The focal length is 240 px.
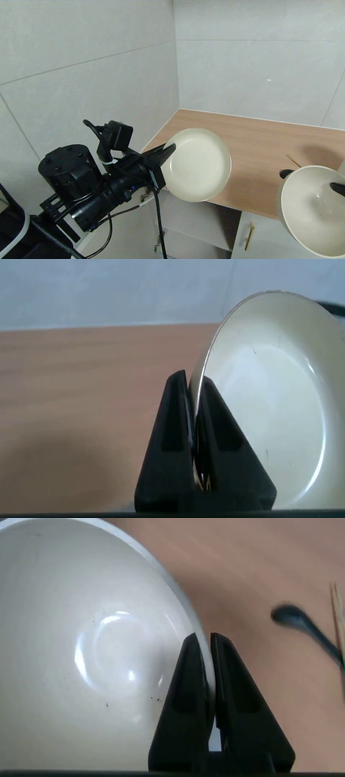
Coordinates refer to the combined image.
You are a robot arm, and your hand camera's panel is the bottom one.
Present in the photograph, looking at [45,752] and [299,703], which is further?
[299,703]

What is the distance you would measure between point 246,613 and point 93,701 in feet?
0.948

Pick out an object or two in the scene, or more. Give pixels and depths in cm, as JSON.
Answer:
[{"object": "cream bowl", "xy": [68, 647], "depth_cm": 16.9}, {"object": "black spoon", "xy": [304, 626], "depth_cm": 33.2}]

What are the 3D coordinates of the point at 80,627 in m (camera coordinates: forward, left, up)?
(0.167, 0.063, 0.014)

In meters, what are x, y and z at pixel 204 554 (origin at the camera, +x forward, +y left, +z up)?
(0.446, -0.062, 0.177)

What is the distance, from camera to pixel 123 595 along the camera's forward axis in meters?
0.154

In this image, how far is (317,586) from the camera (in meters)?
0.389

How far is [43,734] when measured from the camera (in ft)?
0.512

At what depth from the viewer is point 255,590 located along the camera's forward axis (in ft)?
1.309

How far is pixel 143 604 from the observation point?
0.153m

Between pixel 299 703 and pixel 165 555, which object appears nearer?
pixel 299 703

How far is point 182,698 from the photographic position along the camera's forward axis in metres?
0.082

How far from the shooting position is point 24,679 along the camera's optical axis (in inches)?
6.26

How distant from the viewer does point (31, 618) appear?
0.511 feet

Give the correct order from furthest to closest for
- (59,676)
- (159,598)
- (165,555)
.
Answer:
(165,555) > (59,676) > (159,598)

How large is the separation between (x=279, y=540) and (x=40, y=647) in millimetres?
459

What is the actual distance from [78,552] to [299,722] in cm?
31.3

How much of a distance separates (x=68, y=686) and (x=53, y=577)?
73mm
